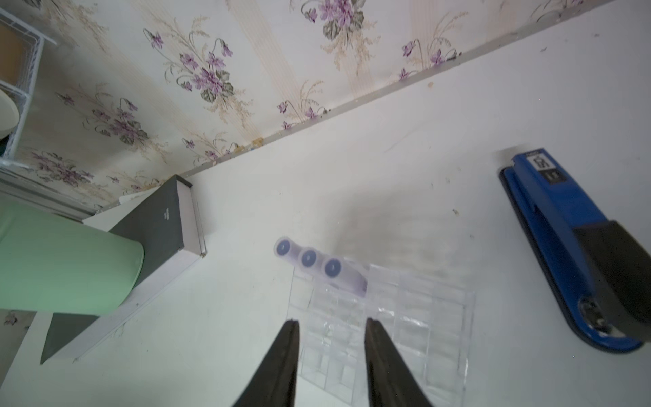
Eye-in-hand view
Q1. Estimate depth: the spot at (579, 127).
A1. around 241 mm

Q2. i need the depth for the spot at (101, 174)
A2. around 524 mm

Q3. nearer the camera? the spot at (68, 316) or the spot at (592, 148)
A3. the spot at (592, 148)

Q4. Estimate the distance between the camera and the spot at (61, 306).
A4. around 283 mm

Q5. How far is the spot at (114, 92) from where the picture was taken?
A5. around 385 mm

